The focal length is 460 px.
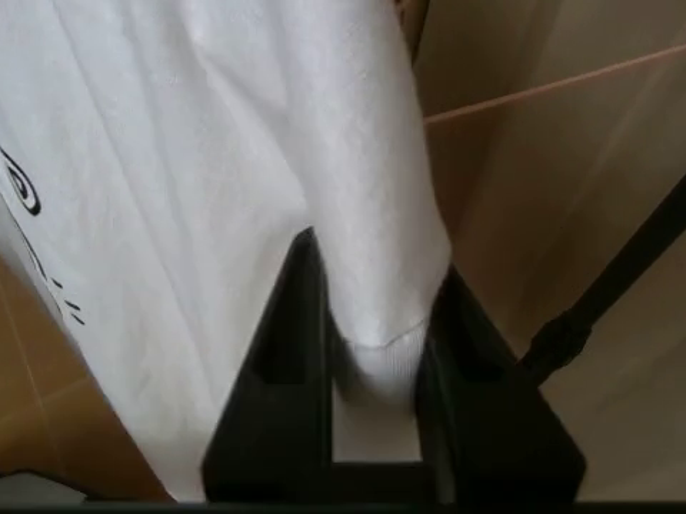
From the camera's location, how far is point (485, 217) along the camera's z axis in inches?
32.91

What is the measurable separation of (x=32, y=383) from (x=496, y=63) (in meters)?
1.213

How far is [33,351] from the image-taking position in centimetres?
113.0

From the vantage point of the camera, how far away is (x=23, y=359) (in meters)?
1.113

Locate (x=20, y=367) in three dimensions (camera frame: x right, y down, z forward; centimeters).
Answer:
(-79.9, 27.5, 109.9)

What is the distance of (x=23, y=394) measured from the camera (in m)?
1.060

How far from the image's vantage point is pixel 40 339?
115.2cm

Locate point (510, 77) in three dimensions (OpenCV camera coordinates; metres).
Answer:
(0.243, -0.260, 0.669)

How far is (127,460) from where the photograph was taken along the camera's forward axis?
1.017 metres

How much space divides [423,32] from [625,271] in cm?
53.2

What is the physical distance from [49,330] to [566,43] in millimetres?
1291

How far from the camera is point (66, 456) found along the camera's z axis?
99.8 centimetres

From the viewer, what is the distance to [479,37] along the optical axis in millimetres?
668

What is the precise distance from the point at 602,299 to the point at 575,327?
0.160ft

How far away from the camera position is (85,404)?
107.1cm

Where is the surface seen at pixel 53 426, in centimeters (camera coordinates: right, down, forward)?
(-67.1, 39.3, 103.0)
